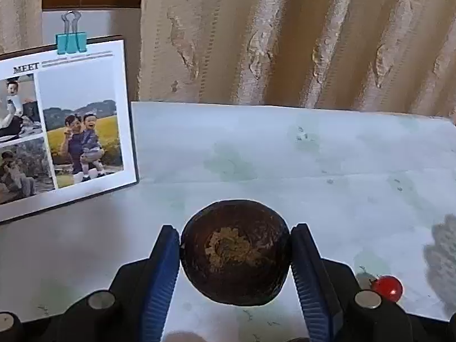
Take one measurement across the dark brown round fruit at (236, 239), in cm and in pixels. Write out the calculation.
Real size ≈ 3.9 cm
Opposite edges: (236, 199), (236, 306)
Apparent size = 306 - 199 = 107 px
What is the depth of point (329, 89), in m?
0.774
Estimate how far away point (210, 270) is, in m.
0.113
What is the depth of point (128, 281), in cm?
8.9
